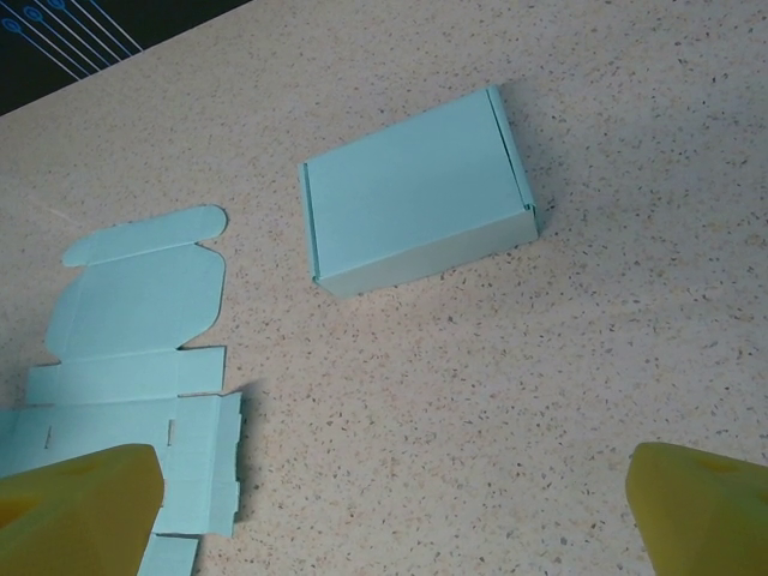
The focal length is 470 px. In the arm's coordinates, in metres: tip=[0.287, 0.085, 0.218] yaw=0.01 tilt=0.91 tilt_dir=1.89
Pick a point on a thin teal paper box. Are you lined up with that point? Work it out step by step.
Thin teal paper box: at (425, 197)
Going straight down, the gripper lands at: (522, 478)
Gap right in the image: about -0.037 m
Gap up in the image: about 0.171 m
Image right, in the arm's axes = (cos(yaw), sin(yaw)) = (cos(0.01), sin(0.01)) = (1.000, 0.010)
Image up, in the arm's axes = (-sin(yaw), cos(yaw)) = (-0.010, 1.000)
Move = gap right * image right + gap up * image up = -0.037 * (1.000, 0.010) + 0.171 * (-0.010, 1.000) = (-0.039, 0.171) m
New position = tip + move = (0.287, 0.085) + (-0.039, 0.171) = (0.248, 0.256) m
Length of the move = sqrt((-0.039)^2 + 0.171^2) = 0.175 m
Lined up (within 0.02 m)? 0.175 >= 0.02, so no
